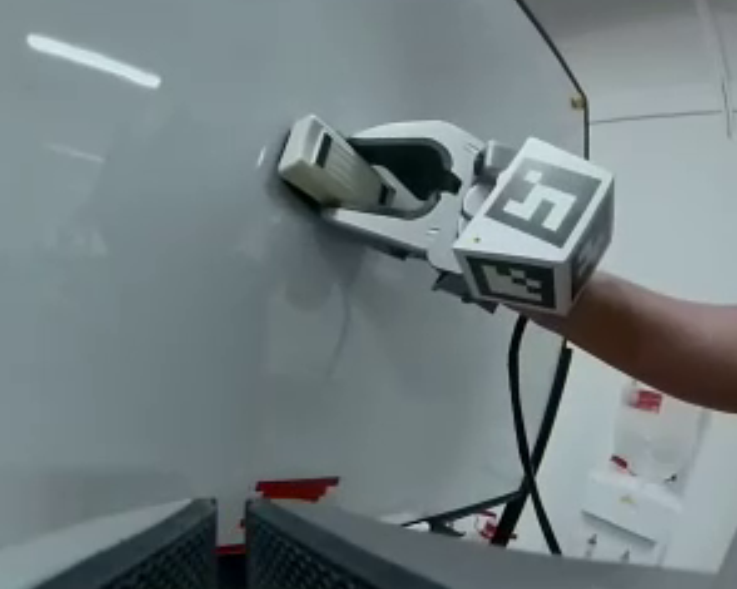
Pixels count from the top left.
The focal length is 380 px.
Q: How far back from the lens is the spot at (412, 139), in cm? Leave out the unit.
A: 31.3
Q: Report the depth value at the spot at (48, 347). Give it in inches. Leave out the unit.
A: 7.6
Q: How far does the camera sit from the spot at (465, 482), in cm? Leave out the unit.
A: 63.5
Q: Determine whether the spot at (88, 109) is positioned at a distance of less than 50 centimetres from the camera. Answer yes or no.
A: yes
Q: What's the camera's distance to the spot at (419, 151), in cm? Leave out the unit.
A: 31.7
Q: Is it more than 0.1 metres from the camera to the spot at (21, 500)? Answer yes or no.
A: yes
